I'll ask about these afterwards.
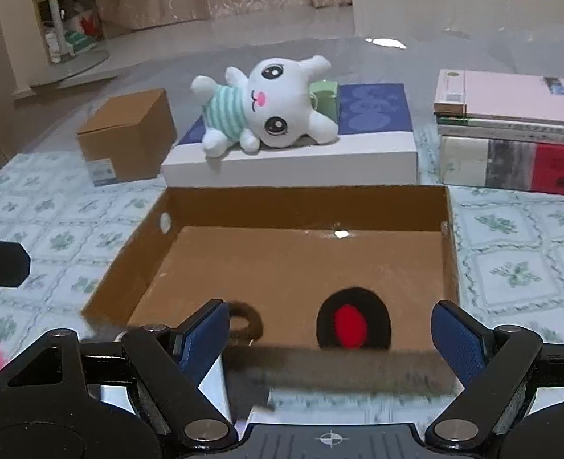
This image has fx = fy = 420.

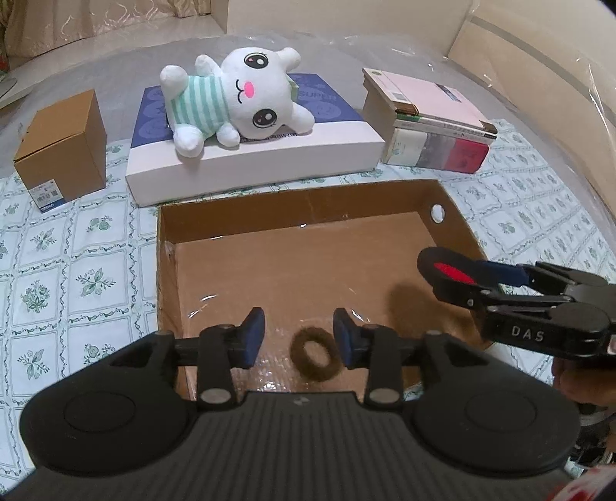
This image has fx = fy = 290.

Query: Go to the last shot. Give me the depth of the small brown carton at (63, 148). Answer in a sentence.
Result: The z-distance from the camera to the small brown carton at (63, 148) is 26.5 cm.
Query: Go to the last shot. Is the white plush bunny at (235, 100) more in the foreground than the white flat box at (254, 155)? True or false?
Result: True
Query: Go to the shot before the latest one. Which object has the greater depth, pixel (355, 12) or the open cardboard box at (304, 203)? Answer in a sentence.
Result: Between pixel (355, 12) and the open cardboard box at (304, 203), the greater distance from the camera belongs to pixel (355, 12).
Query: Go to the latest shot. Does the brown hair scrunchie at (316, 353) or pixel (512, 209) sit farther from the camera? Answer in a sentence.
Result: From the camera's viewpoint, the farther of the brown hair scrunchie at (316, 353) and pixel (512, 209) is pixel (512, 209).
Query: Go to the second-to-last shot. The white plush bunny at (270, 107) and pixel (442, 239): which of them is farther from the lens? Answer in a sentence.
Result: Looking at the white plush bunny at (270, 107) and pixel (442, 239), the one further back is the white plush bunny at (270, 107).
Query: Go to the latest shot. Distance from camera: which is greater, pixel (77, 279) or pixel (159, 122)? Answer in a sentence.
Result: In terms of distance to the camera, between pixel (77, 279) and pixel (159, 122) the larger belongs to pixel (159, 122).
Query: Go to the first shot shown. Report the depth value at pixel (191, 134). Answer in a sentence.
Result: The distance from the camera to pixel (191, 134) comes out to 66.6 cm.
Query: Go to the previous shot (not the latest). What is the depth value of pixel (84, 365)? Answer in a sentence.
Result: The depth of pixel (84, 365) is 8.4 cm.
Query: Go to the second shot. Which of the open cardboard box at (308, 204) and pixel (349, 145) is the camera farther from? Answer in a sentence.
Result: Of the open cardboard box at (308, 204) and pixel (349, 145), the one farther from the camera is pixel (349, 145).
